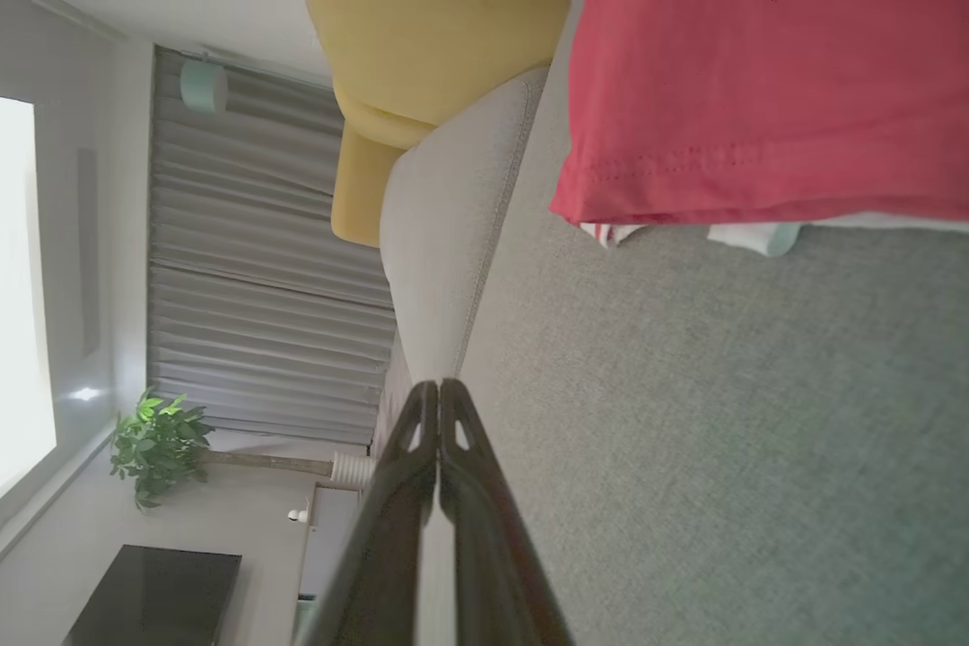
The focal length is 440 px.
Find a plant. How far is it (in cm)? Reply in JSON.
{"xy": [160, 433], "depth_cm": 310.8}
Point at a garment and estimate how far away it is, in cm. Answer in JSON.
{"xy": [770, 110], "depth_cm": 10.1}
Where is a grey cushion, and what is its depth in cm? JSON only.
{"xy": [463, 182], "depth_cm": 65.0}
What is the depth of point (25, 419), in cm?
297.9
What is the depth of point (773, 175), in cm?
10.4
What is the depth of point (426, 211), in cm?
92.0
